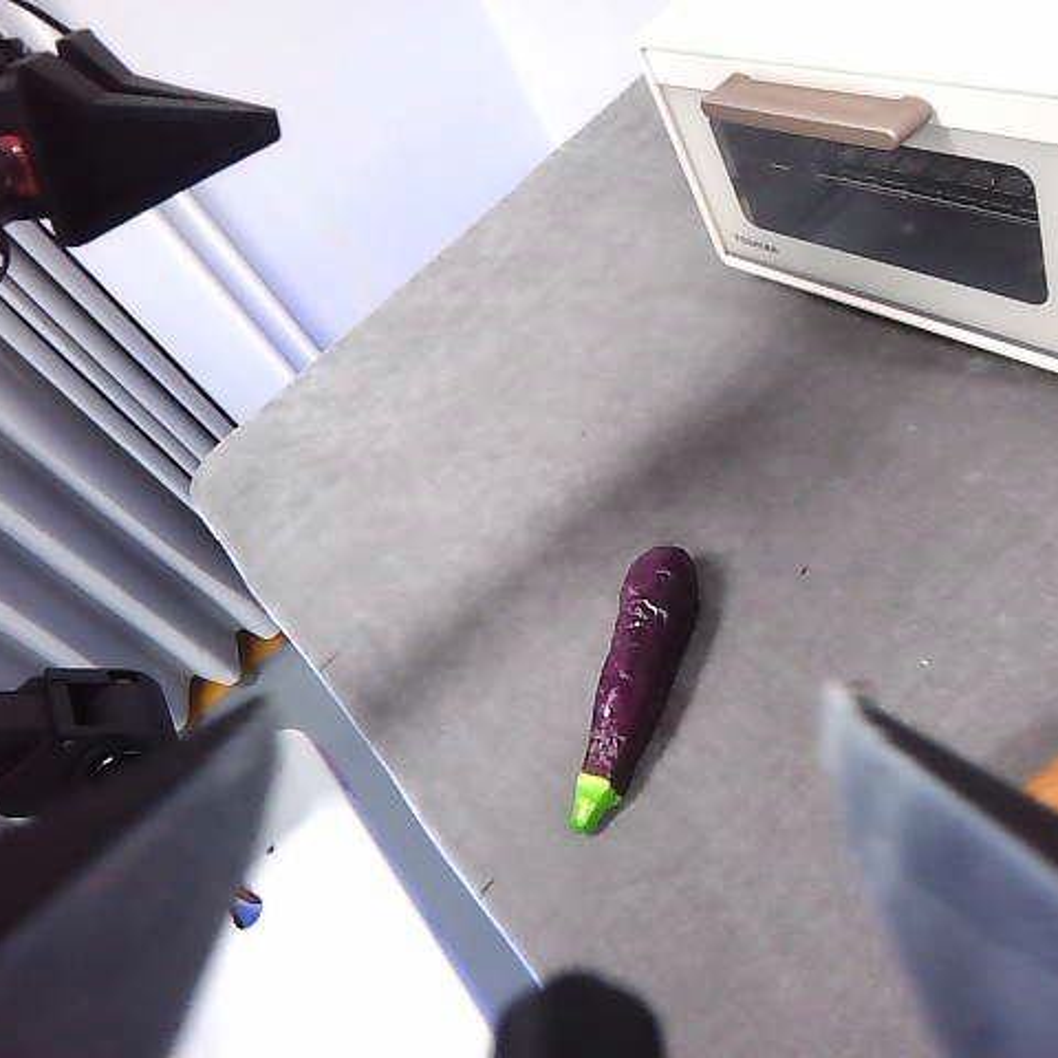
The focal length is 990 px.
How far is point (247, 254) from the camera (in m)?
1.51
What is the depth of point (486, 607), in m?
0.66
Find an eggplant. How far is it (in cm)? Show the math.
Location: (657, 616)
Edge pixels: (608, 812), (672, 548)
Span in pixels = √((672 − 608)² + (812 − 548)²) = 272 px
True span ≈ 15.3 cm
Distance from the camera = focal length × true span ÷ span in pixels = 990 × 15.3 ÷ 272 = 55.7 cm
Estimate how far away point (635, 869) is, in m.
0.51
